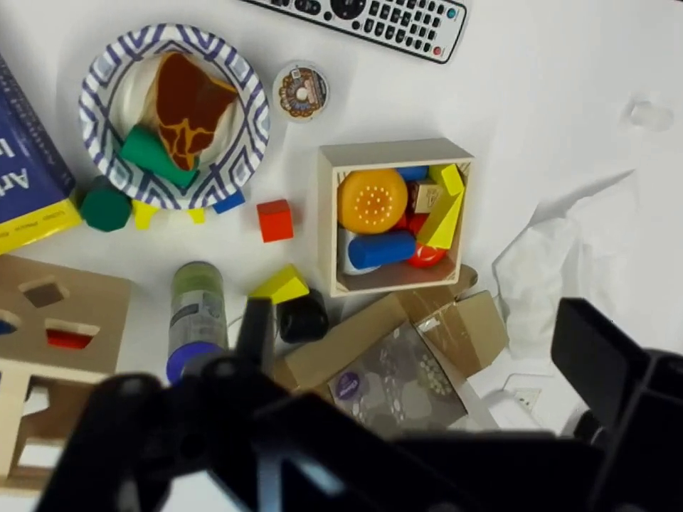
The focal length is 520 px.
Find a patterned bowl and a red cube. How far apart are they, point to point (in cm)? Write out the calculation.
Patterned bowl: at (250, 134), depth ~ 45.5 cm
Red cube: at (274, 221), depth ~ 49.6 cm
Gap in the image plane ~ 7.5 cm
Depth gap = 49.6 - 45.5 = 4.1 cm
Total distance = sqrt(gap in the image plane**2 + depth gap**2) = sqrt(7.5**2 + 4.1**2) = 8.5 cm
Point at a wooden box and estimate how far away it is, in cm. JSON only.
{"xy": [12, 399], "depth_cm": 40.7}
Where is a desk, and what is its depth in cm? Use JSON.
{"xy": [537, 86], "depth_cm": 51.5}
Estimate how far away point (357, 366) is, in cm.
57.8
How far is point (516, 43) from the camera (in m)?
0.49
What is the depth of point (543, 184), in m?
0.57
